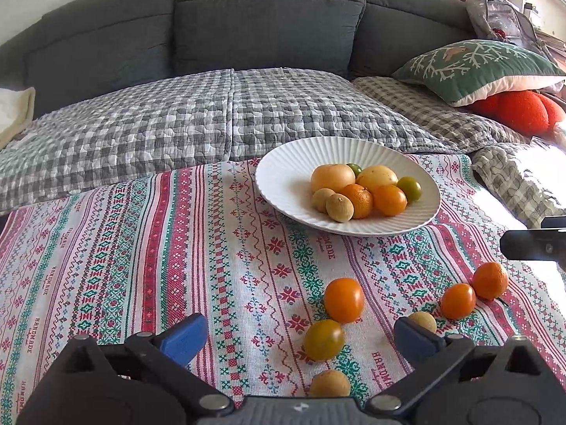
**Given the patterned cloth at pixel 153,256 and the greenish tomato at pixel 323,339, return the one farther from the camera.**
As for the patterned cloth at pixel 153,256 and the greenish tomato at pixel 323,339, the farther away is the patterned cloth.

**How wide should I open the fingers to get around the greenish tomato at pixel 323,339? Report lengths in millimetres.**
The greenish tomato at pixel 323,339 is approximately 29 mm in width.

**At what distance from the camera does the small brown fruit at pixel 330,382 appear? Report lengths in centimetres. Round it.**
Measured from the camera, the small brown fruit at pixel 330,382 is 17 cm away.

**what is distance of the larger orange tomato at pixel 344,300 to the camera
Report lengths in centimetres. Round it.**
The distance from the camera to the larger orange tomato at pixel 344,300 is 22 cm.

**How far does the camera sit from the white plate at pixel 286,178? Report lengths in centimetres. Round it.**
The white plate at pixel 286,178 is at a depth of 34 cm.

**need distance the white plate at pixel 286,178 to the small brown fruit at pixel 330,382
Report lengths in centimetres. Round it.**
From the white plate at pixel 286,178 to the small brown fruit at pixel 330,382 it is 24 cm.

